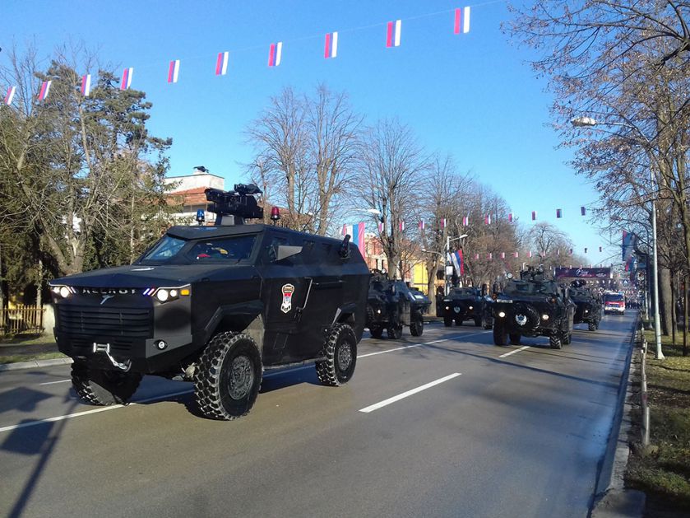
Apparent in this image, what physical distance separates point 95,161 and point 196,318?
1481 centimetres

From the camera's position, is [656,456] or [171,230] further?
[171,230]

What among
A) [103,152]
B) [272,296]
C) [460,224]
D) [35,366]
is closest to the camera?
[272,296]

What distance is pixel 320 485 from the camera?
495 cm

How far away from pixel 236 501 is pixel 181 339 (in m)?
2.19

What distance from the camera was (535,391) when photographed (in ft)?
33.6

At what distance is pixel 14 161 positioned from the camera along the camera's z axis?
55.0ft

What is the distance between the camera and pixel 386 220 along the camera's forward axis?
126 feet

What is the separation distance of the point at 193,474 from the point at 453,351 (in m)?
12.1

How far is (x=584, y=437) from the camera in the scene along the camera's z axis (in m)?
7.14

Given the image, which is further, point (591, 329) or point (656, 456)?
point (591, 329)

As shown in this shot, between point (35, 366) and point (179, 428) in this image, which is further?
point (35, 366)

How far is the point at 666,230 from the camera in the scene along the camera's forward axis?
2103 cm

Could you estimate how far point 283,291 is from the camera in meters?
7.83

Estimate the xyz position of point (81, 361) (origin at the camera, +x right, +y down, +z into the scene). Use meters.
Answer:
(-3.13, 1.22, 6.68)

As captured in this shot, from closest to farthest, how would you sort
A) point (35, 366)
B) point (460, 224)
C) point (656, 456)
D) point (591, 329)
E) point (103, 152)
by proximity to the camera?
point (656, 456), point (35, 366), point (103, 152), point (591, 329), point (460, 224)

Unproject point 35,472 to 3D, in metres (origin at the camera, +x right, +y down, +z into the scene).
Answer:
(-2.76, 1.90, 5.01)

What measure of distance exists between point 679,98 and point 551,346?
9.24 m

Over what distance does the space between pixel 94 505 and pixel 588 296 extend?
2997 cm

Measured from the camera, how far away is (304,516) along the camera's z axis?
14.0 feet

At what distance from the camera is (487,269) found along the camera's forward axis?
2291 inches

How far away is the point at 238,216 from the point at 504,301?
1139 cm

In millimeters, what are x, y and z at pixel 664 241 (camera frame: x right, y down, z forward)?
(12717, -687, 22344)
